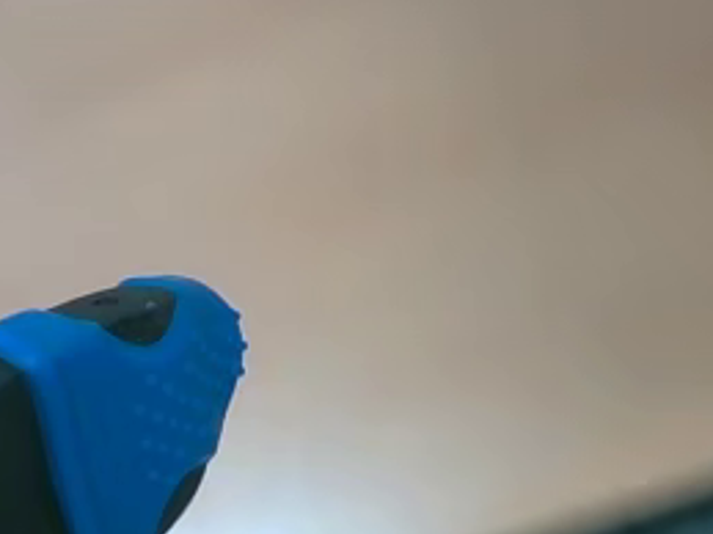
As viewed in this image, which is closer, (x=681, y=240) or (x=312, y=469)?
(x=681, y=240)

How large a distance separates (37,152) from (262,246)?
15.0 cm

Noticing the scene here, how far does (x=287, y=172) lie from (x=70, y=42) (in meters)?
0.158

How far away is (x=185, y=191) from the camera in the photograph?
0.540 meters

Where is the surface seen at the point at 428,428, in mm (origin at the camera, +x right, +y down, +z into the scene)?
(30, 67, 452)

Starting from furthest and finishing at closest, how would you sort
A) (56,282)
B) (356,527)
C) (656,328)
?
1. (56,282)
2. (356,527)
3. (656,328)

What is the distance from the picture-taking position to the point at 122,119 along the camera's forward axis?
568 millimetres

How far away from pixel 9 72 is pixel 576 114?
0.318 metres

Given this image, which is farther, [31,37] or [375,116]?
[31,37]

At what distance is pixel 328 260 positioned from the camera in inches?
19.38

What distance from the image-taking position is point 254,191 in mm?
520

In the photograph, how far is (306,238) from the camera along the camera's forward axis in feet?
1.642

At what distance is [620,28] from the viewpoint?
1.471 ft

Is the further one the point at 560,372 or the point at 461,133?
the point at 461,133

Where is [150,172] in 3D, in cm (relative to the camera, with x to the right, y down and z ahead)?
(-9.7, -4.6, 55.3)

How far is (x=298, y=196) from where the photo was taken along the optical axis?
0.507 metres

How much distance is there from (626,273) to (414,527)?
5.32 inches

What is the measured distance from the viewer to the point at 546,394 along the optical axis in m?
0.430

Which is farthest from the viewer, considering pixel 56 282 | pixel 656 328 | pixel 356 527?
pixel 56 282

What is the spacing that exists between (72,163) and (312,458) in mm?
206

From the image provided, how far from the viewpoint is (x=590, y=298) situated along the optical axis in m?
0.430

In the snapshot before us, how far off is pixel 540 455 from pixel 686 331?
0.076 metres

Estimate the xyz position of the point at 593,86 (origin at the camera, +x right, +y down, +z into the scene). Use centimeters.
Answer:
(9.9, -7.6, 44.9)
